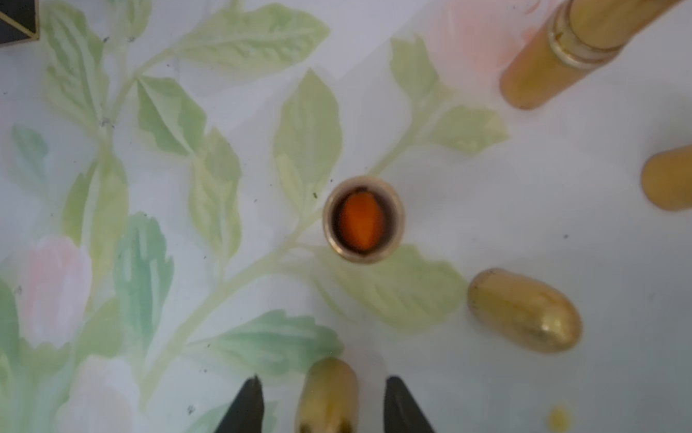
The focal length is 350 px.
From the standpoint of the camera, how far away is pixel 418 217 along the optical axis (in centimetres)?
12.8

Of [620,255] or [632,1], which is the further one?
[620,255]

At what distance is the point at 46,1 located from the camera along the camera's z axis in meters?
0.135

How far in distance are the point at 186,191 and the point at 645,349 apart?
168 millimetres

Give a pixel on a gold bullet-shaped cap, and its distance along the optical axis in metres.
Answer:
(326, 413), 0.098 metres

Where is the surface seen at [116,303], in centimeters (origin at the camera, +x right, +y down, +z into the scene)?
(-8.8, 3.1, 12.8)

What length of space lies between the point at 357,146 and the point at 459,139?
0.122ft

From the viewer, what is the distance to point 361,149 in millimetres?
129

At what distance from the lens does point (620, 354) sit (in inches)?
4.92

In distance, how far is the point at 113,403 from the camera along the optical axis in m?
0.127

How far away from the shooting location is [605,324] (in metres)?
0.126

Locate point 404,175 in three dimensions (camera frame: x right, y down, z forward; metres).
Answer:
(0.021, -0.014, 0.129)

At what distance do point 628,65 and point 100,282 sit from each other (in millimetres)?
209

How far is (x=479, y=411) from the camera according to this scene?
125 millimetres

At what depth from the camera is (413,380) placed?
0.411 ft

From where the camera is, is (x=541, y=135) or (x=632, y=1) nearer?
(x=632, y=1)
